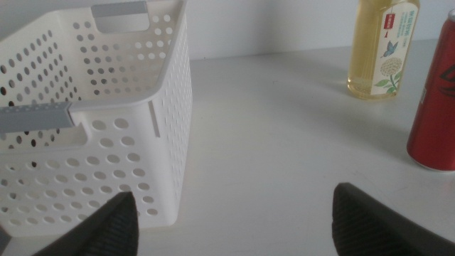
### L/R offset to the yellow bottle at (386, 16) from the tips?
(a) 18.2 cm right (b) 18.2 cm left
a

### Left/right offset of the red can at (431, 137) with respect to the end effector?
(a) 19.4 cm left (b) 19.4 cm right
b

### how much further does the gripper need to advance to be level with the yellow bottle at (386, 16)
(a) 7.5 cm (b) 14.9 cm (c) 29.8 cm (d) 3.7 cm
c

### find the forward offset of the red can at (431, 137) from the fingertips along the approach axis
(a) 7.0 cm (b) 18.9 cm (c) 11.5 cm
b

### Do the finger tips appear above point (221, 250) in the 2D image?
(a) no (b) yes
b

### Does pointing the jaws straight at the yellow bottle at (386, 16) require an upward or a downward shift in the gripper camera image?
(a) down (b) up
b

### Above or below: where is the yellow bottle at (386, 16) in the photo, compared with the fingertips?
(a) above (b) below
a

